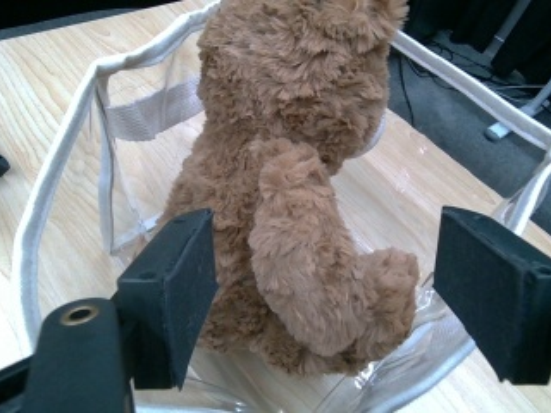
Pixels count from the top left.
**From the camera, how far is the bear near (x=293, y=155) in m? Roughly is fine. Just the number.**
0.19

